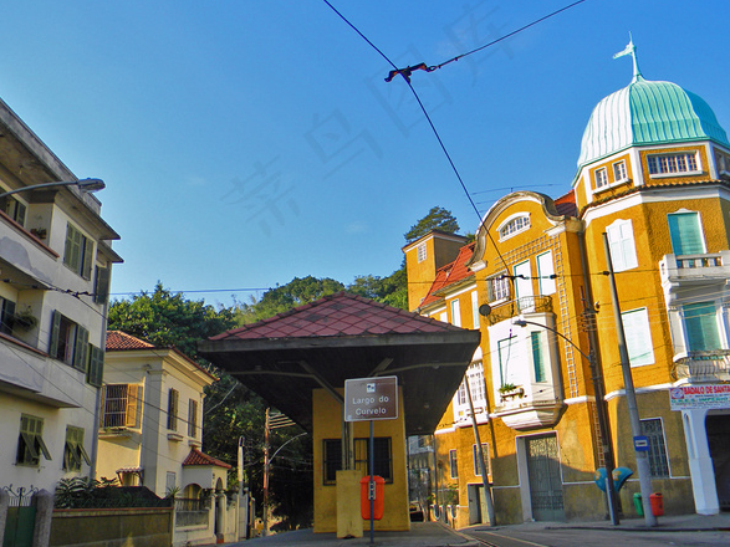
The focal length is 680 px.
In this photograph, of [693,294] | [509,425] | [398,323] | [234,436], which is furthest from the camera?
[234,436]

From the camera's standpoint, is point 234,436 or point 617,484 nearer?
point 617,484

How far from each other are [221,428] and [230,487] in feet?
22.1

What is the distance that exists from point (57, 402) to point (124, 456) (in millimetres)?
9504

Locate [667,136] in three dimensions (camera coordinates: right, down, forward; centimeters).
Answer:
(1260, -572, 2821)

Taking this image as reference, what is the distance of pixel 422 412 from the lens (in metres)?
24.1

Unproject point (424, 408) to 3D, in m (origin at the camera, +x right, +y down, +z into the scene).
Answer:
(2.07, 4.67, 23.26)

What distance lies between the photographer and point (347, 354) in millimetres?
14348

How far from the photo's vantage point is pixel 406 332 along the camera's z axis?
13.4 metres

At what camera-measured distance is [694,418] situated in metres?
24.3

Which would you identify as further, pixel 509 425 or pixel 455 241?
pixel 455 241

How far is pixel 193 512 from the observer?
31407 mm

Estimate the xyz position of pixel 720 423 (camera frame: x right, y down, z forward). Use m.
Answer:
(13.82, 5.83, 25.99)

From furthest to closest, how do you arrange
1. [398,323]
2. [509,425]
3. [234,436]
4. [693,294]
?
1. [234,436]
2. [509,425]
3. [693,294]
4. [398,323]

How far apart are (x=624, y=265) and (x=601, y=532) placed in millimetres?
12050

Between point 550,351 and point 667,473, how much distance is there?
284 inches

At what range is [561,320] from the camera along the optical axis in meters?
29.7

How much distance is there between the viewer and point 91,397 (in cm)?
2450

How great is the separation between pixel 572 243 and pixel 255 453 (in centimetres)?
2689

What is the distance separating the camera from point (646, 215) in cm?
2712

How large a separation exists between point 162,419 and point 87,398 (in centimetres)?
712

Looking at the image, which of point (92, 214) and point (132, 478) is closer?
point (92, 214)

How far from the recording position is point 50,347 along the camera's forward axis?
21363 mm
